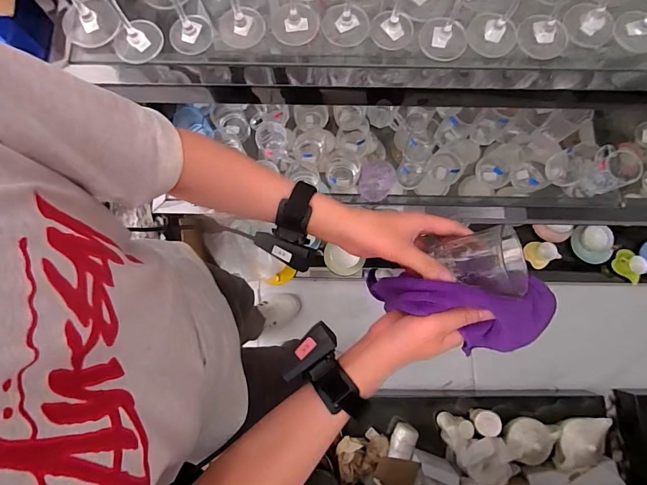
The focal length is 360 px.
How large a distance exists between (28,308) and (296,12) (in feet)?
1.612

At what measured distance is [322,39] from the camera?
52.5 centimetres

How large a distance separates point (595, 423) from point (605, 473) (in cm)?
13.8

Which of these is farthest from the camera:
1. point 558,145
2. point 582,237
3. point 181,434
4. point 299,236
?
point 582,237

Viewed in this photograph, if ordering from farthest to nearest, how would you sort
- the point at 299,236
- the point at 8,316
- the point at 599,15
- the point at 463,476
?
the point at 463,476 > the point at 599,15 > the point at 299,236 > the point at 8,316

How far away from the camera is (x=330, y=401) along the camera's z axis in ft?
1.177

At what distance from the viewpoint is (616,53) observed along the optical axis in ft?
1.771

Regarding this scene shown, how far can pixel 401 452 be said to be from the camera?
109.3 centimetres

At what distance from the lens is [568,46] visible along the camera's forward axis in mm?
525

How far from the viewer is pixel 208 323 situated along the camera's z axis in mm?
492

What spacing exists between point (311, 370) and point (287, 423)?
0.182ft

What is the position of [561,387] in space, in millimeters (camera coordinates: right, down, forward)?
(880, 536, 1337)

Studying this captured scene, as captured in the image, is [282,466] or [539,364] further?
[539,364]

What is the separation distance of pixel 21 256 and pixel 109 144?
0.126 metres

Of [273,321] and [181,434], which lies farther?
[273,321]

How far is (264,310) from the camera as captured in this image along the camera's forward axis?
1.284 m

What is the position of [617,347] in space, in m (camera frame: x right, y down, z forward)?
(1.056, 0.378, 1.296)

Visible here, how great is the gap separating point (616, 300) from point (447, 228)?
1.324 metres

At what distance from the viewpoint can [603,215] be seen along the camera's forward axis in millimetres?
844

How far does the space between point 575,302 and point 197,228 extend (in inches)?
55.72

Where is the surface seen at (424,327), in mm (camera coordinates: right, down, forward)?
(100, 84, 356)

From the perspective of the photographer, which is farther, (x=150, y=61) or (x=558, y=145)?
(x=558, y=145)

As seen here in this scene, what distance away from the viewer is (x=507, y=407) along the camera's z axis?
4.087ft
